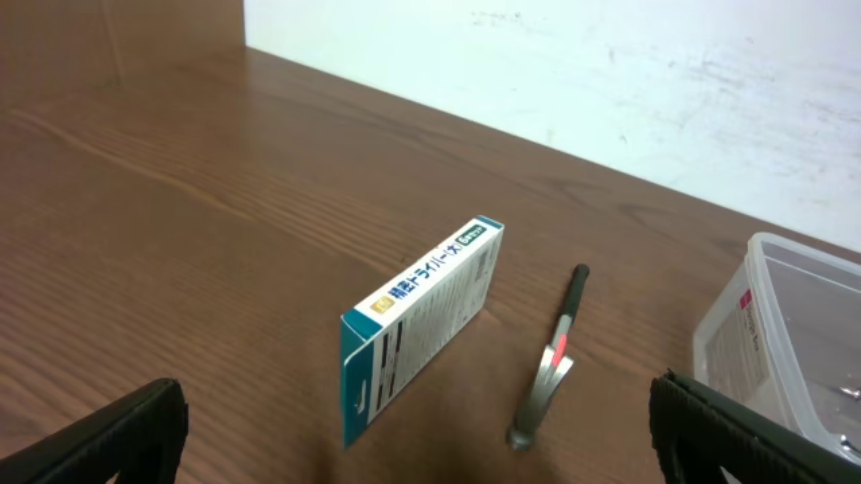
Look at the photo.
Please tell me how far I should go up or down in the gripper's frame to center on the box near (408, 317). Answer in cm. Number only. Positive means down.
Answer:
6.2
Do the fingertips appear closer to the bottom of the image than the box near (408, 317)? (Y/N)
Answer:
Y.
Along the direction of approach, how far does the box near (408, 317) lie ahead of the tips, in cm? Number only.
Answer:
11.5
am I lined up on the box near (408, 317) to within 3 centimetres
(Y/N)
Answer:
N.
